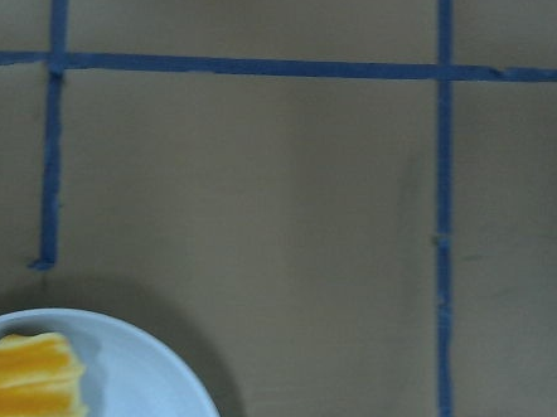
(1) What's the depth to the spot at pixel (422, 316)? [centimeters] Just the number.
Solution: 37.6
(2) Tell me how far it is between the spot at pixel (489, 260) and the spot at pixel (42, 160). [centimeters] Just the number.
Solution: 28.6
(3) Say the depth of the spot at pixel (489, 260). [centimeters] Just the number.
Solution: 38.6
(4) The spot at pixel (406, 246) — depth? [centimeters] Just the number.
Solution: 37.7
